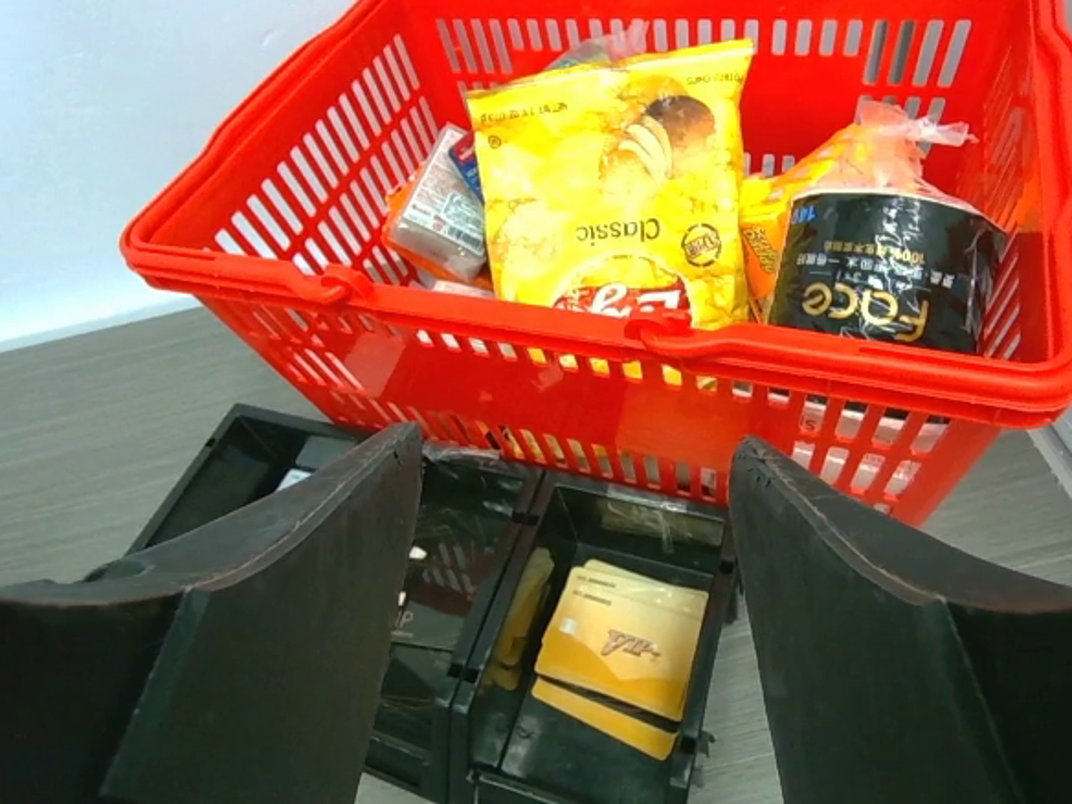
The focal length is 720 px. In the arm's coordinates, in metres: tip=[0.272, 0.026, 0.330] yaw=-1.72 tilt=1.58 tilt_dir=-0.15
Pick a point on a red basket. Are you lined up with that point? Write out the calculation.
Red basket: at (265, 226)
Where the gripper would land, going straight down: (675, 736)
Error right in the image ≈ -0.225 m
Error up in the image ≈ 0.270 m
Image right, in the arm's axes = (cos(yaw), sin(yaw)) = (cos(-1.72), sin(-1.72)) = (-0.149, -0.989)
Image up, in the arm's axes = (-sin(yaw), cos(yaw)) = (0.989, -0.149)
Move = error right * image right + error up * image up = -0.225 * (-0.149, -0.989) + 0.270 * (0.989, -0.149) = (0.301, 0.182) m
Target = tip + move = (0.272, 0.026) + (0.301, 0.182) = (0.573, 0.208) m
Distance to move = sqrt(0.301^2 + 0.182^2) = 0.352 m
Lined up (within 0.02 m)? 0.352 >= 0.02, so no
